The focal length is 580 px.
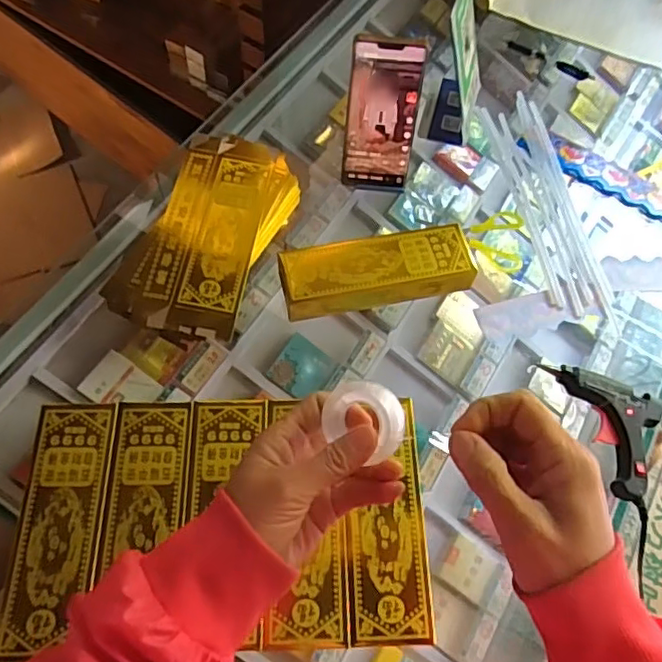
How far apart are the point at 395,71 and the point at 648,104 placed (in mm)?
552

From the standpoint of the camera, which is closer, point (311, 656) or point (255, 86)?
point (311, 656)

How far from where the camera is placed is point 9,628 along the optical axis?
1.423 feet

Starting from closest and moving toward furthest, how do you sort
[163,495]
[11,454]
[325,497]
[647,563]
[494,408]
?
[494,408], [325,497], [163,495], [11,454], [647,563]

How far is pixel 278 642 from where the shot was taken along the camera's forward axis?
0.435 m

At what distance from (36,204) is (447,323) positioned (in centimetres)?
137.7

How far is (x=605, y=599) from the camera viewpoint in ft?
0.883

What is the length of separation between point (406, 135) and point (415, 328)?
0.773 feet

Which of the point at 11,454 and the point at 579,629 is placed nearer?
the point at 579,629

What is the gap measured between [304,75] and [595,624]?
28.58 inches

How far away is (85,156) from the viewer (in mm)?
1748

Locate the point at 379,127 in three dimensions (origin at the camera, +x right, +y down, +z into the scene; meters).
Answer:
(0.052, -0.218, 0.625)

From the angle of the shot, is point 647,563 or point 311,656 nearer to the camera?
point 311,656

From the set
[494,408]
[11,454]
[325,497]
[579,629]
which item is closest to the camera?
[579,629]

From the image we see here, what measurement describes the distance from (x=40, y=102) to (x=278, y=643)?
1.758 m

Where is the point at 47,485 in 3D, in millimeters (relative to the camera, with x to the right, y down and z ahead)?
(-232, 127, 478)

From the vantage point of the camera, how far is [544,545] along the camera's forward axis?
276 mm

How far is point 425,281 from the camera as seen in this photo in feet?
1.932

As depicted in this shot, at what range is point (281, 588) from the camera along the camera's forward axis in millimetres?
322

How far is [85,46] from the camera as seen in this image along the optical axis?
58.38 inches

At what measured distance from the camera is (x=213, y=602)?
0.995 feet

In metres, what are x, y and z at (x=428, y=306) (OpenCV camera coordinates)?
(0.125, -0.031, 0.748)

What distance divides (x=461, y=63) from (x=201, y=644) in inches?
24.03
